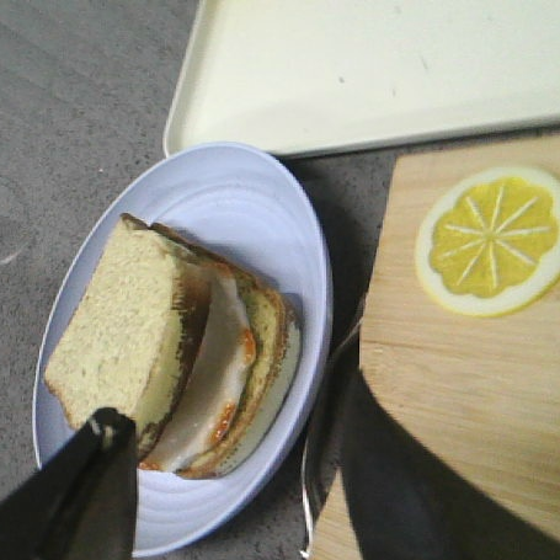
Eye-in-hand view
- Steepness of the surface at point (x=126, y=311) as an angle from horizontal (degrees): 11°
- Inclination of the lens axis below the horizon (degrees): 46°
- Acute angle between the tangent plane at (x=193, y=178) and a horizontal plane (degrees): 53°
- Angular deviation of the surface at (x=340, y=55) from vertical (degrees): 88°
